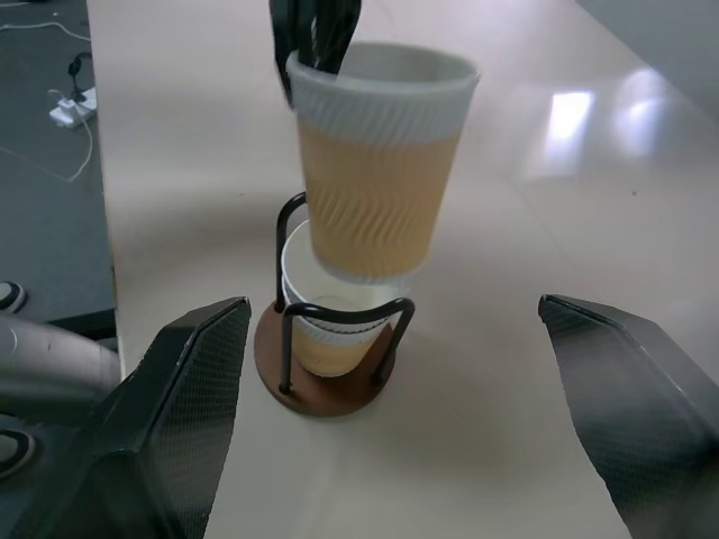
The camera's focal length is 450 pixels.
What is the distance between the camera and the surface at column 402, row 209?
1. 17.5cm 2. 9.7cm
1
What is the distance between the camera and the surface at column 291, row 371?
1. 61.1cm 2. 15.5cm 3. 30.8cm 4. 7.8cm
3
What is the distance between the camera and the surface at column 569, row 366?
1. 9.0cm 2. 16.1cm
1
